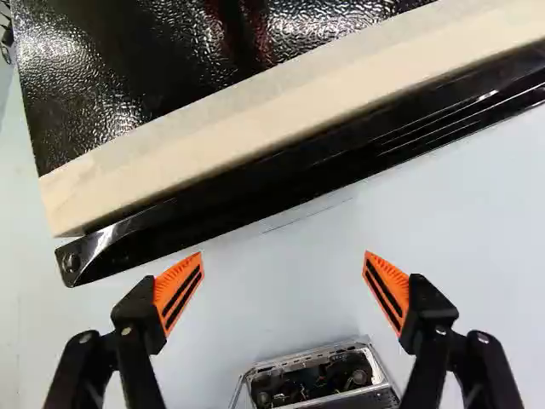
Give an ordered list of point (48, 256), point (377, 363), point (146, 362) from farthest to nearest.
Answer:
1. point (48, 256)
2. point (377, 363)
3. point (146, 362)

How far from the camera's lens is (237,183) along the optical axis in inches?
5.69

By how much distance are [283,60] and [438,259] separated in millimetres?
1031

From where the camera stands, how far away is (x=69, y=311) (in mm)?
1020

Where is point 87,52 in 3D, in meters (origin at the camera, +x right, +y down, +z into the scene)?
(-0.155, -0.129, 0.156)

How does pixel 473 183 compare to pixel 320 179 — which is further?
pixel 473 183

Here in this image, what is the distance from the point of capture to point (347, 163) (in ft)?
0.501

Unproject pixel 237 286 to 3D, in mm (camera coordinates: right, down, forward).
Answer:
(-201, 340, 944)

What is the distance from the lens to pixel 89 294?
3.328ft

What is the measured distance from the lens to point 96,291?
1.011 meters

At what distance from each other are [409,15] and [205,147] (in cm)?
16.5

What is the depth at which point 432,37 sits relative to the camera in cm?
13.1

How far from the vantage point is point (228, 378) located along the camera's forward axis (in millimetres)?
921

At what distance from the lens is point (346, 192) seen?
911mm

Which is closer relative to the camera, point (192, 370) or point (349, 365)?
point (349, 365)

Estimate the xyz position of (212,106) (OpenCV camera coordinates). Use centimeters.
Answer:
(-4.8, -7.5, 14.2)

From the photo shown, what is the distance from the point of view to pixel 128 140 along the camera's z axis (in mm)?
147

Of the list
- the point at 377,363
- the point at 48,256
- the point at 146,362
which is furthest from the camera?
the point at 48,256

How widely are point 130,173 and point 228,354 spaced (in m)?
1.045

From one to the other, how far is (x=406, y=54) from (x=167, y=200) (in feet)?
0.631

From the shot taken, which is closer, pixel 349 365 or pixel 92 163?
pixel 92 163

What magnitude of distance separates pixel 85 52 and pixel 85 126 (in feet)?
0.209

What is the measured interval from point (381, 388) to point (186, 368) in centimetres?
84.9
